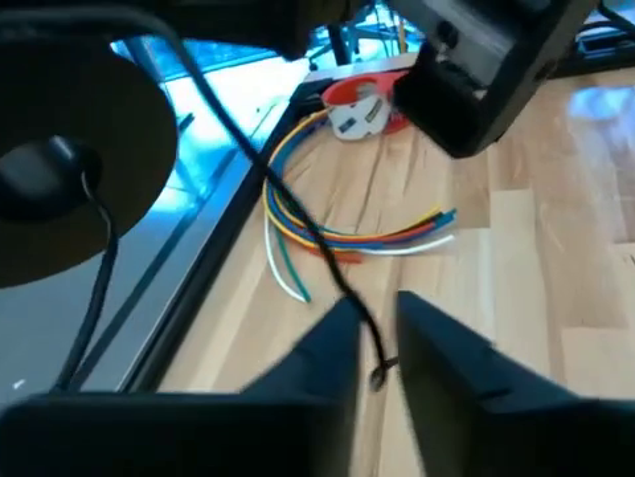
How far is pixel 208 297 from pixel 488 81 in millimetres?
382

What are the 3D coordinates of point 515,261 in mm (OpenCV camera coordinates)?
(165, 19, 352)

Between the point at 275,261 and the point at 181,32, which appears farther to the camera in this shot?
the point at 275,261

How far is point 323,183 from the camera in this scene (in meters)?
0.524

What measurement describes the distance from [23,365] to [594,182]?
80.17 inches

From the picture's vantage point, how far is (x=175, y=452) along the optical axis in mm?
36

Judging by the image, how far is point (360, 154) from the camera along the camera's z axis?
0.548m

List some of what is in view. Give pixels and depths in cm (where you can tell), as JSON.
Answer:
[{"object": "red tape roll", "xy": [356, 107], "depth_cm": 54.4}, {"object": "single strand", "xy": [286, 274]}, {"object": "dark round puck", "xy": [33, 172], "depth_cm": 9.8}, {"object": "cord", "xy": [369, 322]}]

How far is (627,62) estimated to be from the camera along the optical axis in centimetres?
50.7

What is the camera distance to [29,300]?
6.742 feet

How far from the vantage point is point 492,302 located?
330 millimetres

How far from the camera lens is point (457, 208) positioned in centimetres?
42.1

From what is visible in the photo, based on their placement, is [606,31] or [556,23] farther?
[606,31]

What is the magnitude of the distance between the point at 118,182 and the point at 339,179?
419 mm

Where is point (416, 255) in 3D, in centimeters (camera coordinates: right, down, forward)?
(9.1, 1.5, 39.2)

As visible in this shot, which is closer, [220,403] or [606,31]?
[220,403]

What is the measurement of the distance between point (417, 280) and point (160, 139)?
0.294 metres

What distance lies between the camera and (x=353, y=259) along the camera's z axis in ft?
1.349
